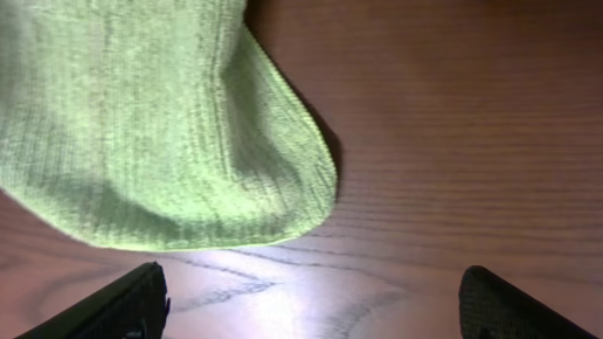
the spot at pixel (x=248, y=158) distance from viewpoint - 0.24 m
the spot at pixel (x=594, y=269) distance from viewpoint - 0.21 m
the spot at pixel (x=461, y=152) distance from viewpoint - 0.22 m
the spot at pixel (x=133, y=22) distance from viewpoint - 0.23 m
the spot at pixel (x=213, y=71) distance from viewpoint - 0.23 m
